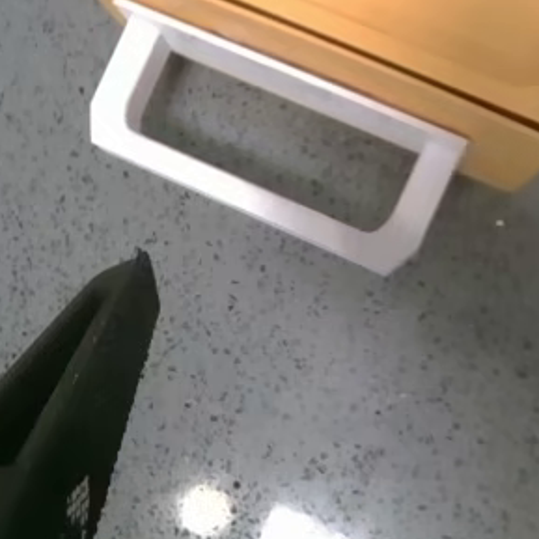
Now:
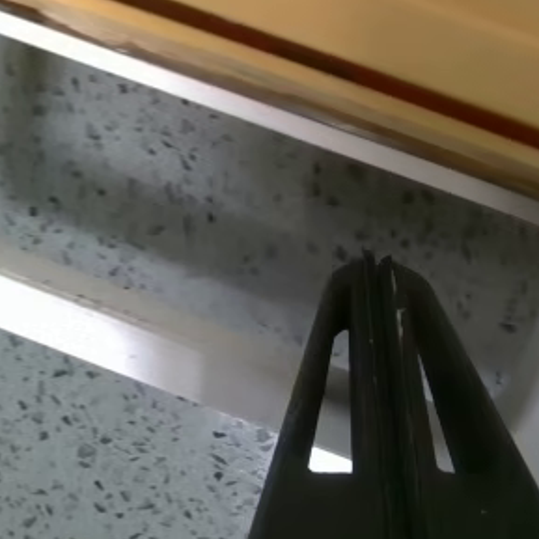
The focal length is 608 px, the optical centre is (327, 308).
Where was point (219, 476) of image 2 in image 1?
[231, 307]
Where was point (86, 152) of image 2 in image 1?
[189, 123]
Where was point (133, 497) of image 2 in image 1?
[177, 319]
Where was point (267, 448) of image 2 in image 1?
[262, 291]
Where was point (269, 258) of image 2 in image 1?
[277, 183]
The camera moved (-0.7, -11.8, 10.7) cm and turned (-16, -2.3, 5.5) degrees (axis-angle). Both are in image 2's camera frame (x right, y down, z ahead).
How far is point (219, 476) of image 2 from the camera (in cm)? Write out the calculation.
In image 1: (231, 307)
Lens distortion: small
With the camera's turn undone = (231, 307) rotated by (16, 2.3, -5.5) degrees = (245, 142)
Parallax in y = 142 - 476 = -334 px
Pixels from centre = 142 - 308 = -166 px
Depth = (focal length * move down - pixels from centre * move ahead) / parallax = (608 * (-11.8) - (-166) * 10.7) / (-334) = (-7174.4 - (-1776.2)) / (-334) = -5398.2 / (-334) = 16.2 cm
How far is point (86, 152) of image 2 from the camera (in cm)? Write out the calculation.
In image 1: (189, 123)
Lens distortion: small
With the camera's turn undone = (189, 123) rotated by (16, 2.3, -5.5) degrees = (170, -67)
Parallax in y = -67 - 152 = -219 px
Pixels from centre = -67 - 308 = -375 px
Depth = (focal length * move down - pixels from centre * move ahead) / parallax = (608 * (-11.8) - (-375) * 10.7) / (-219) = (-7174.4 - (-4012.5)) / (-219) = -3161.9 / (-219) = 14.4 cm
